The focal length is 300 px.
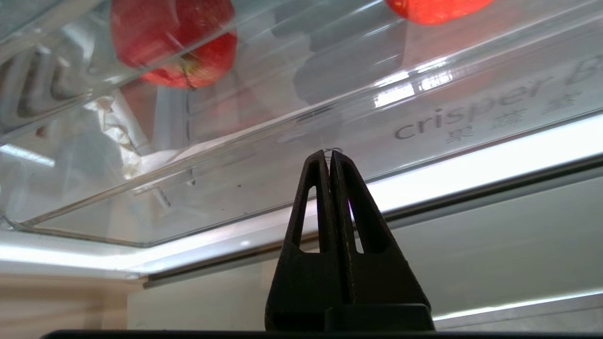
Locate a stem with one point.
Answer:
(185, 73)

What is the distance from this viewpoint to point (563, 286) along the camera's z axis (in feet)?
0.521

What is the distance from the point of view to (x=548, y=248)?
16.7 cm

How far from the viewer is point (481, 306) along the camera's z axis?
16.9 centimetres

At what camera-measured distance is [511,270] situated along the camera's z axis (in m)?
0.169

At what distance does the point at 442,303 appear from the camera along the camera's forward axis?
0.176 meters

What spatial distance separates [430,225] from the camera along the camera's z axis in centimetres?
18.8

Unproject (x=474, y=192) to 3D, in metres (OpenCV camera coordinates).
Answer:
(0.102, 0.013, 0.178)

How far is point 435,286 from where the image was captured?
180 millimetres

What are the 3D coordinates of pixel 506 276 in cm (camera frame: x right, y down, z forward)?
(11.5, 6.0, 16.9)

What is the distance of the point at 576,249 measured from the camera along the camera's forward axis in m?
0.162
